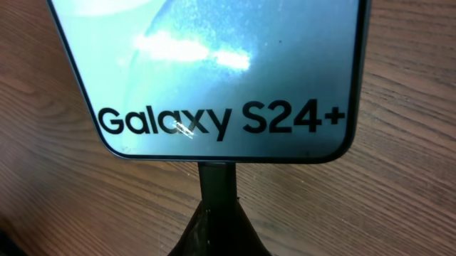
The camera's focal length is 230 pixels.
Distance of the phone from the gripper fingertips? -> 6.1 centimeters
